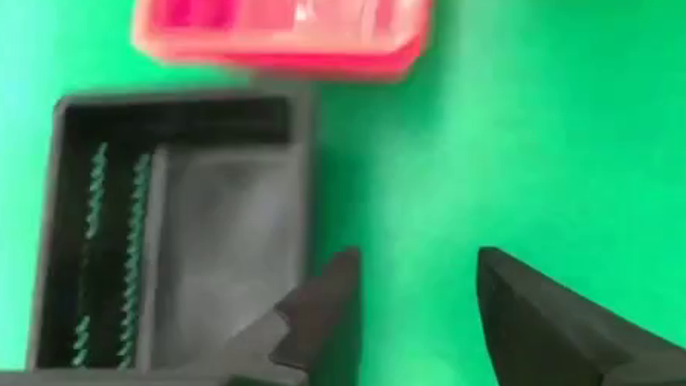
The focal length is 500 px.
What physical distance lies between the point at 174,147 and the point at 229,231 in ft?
0.17

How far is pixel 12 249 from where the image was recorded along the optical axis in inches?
11.13

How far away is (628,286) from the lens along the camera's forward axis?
0.662ft

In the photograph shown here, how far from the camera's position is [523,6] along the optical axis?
22.8 cm

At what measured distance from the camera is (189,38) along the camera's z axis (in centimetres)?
19.6

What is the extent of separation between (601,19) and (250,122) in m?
0.17

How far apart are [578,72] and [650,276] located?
3.74 inches

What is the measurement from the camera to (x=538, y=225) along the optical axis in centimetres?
21.4

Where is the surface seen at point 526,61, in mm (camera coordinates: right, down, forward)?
(86, -61, 225)

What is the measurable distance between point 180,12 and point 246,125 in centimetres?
5.4

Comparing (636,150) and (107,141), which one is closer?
(636,150)

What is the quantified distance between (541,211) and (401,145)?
71 millimetres

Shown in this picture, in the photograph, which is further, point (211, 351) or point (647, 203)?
point (211, 351)

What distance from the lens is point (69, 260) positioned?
215 mm

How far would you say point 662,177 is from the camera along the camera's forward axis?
0.668ft

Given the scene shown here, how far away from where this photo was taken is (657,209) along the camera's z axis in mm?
202

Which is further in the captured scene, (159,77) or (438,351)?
(159,77)

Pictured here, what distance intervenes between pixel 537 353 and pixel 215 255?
195mm

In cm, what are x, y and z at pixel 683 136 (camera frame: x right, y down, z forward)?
(14.8, -2.4, 20.3)

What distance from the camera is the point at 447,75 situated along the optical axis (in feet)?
0.77

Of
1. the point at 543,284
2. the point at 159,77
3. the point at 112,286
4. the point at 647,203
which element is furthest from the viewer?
the point at 159,77

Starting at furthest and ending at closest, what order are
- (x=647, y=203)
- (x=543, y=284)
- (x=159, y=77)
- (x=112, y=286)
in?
(x=159, y=77) → (x=112, y=286) → (x=647, y=203) → (x=543, y=284)

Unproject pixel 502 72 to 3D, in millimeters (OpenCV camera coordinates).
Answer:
(75, -57, 227)
